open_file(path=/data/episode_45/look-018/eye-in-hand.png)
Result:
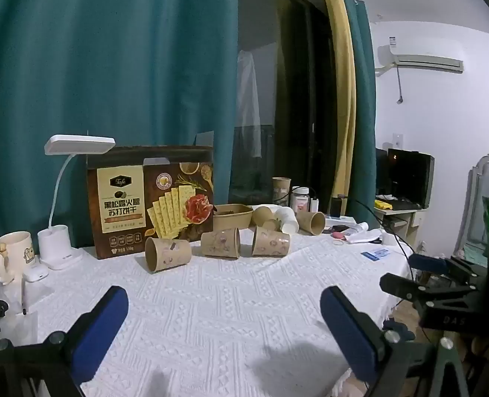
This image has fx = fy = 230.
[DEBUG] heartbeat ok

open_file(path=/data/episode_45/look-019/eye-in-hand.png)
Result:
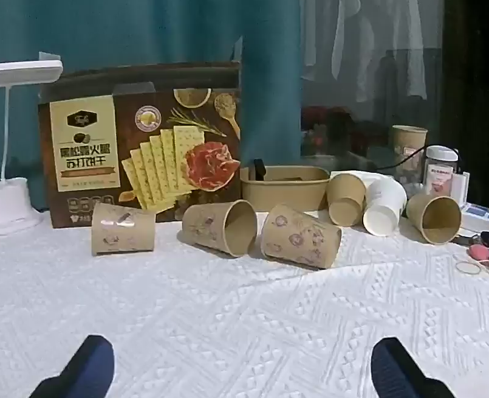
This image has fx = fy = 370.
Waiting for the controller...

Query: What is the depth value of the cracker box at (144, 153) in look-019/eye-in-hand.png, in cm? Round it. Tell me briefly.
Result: Looks like 57 cm.
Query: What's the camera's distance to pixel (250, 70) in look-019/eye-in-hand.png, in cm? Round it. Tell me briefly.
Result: Around 66 cm.
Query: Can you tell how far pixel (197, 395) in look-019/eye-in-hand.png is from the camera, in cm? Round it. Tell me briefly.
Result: About 26 cm.
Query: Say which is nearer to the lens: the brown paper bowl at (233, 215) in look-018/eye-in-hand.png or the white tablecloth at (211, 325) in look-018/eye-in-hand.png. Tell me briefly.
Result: Going with the white tablecloth.
